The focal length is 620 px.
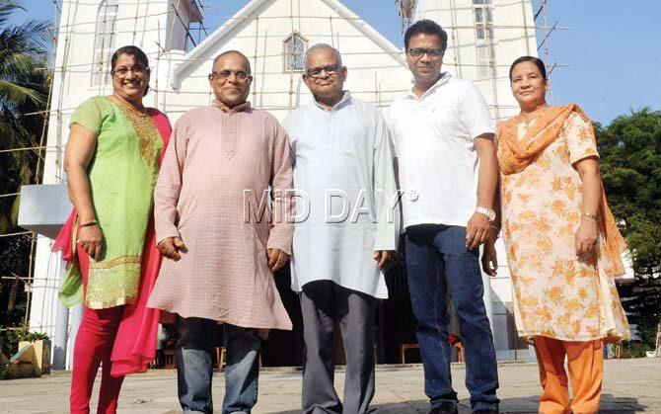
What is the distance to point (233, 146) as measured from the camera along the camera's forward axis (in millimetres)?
2723

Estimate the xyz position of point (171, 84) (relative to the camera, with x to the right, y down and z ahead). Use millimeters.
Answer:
(-3565, -2737, 13883)

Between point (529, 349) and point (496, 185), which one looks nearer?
point (496, 185)

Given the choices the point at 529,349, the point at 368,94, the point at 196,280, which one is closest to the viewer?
the point at 196,280

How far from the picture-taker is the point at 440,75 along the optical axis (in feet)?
9.95

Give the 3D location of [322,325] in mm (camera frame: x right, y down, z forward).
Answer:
(-36, 510, 2674)

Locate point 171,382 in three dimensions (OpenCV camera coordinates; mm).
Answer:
(-1793, 1976, 6980)

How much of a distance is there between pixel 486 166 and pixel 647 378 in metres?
3.36

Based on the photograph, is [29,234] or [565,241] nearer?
[565,241]

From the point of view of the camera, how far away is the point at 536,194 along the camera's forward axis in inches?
108

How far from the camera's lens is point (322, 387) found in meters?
2.58

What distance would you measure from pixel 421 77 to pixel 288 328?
1.34 meters

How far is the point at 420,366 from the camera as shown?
9.91m

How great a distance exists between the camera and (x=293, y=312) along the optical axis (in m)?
12.1

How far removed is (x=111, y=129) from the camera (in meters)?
2.77

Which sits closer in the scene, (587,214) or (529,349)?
(587,214)

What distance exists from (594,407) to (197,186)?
1.89m

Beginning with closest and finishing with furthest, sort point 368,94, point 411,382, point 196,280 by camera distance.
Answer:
point 196,280
point 411,382
point 368,94

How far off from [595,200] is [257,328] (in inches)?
60.2

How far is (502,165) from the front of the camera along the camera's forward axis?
287 cm

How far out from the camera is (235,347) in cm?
259

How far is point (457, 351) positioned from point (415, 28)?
8.89 meters

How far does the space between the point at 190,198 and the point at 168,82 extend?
1204cm
